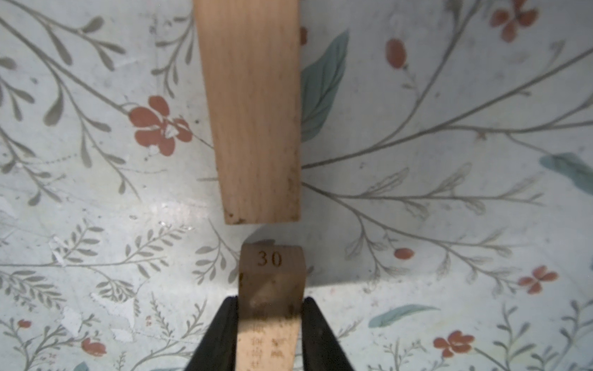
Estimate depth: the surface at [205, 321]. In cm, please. approximately 11.2 centimetres
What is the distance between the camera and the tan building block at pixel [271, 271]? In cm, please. approximately 8.3 centimetres
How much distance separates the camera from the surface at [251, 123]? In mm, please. approximately 63 millimetres
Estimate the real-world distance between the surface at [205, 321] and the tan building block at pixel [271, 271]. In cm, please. approximately 5.6 centimetres
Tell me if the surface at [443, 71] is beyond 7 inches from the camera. no
